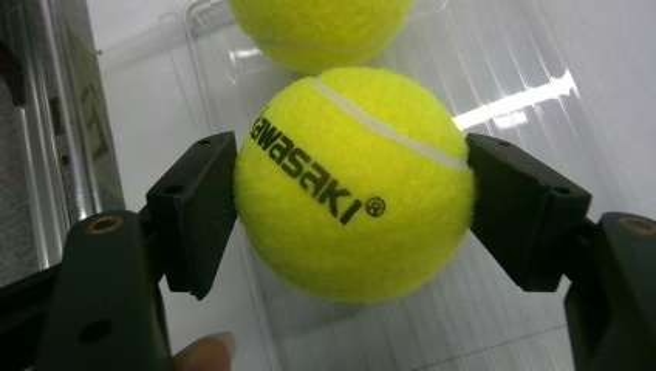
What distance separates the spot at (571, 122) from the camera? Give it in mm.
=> about 136 millimetres
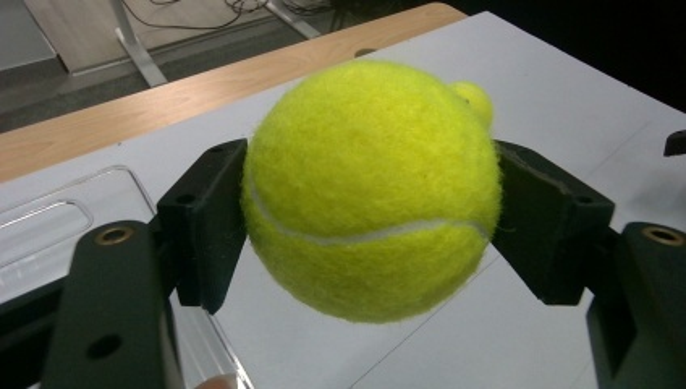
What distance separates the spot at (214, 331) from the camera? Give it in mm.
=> about 237 millimetres
